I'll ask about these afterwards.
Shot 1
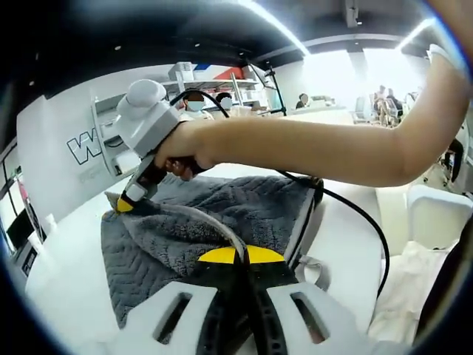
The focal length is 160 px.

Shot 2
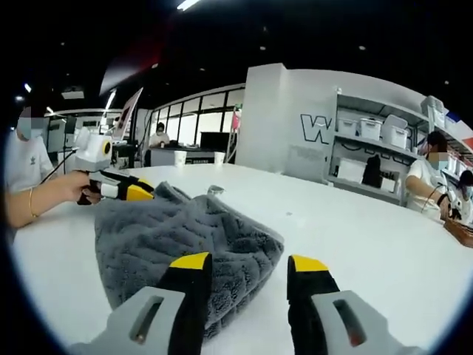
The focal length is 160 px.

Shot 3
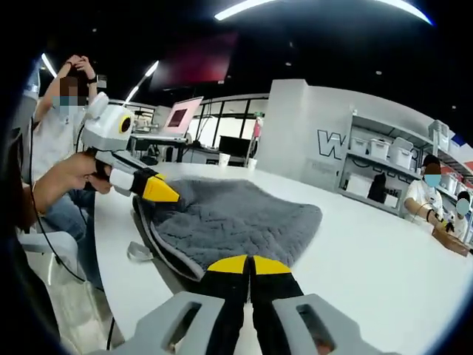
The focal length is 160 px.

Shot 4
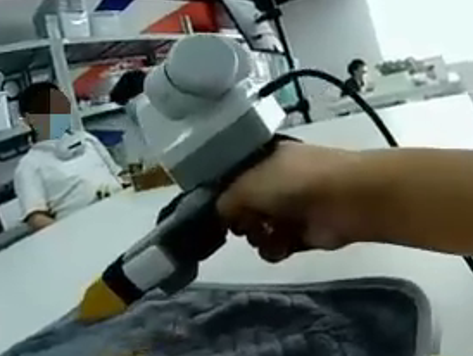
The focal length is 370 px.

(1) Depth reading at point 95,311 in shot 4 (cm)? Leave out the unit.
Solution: 20.9
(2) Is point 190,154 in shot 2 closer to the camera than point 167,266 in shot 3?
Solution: No.
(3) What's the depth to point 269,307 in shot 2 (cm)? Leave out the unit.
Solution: 11.5
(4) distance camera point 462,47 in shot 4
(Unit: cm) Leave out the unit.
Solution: 415.8
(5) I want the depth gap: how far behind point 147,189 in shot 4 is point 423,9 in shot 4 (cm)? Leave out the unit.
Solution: 315.8
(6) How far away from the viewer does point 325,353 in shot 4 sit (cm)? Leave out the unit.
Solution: 16.8
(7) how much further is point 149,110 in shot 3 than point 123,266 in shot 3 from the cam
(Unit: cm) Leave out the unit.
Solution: 463.4
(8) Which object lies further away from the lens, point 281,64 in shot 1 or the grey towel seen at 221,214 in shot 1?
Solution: point 281,64 in shot 1
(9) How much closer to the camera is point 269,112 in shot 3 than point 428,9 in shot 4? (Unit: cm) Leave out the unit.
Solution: 147.1
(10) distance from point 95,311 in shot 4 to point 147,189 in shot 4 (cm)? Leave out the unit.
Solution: 95.6
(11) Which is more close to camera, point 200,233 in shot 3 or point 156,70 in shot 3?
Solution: point 200,233 in shot 3
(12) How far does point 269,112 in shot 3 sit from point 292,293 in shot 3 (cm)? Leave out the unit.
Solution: 314.9
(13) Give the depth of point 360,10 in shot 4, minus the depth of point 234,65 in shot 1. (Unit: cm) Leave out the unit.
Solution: 80.2
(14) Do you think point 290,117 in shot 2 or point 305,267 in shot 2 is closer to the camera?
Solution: point 305,267 in shot 2
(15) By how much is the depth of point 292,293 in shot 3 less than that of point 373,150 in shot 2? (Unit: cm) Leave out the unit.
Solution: 168.1
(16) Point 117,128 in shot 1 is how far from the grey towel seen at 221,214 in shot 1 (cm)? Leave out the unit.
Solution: 15.2
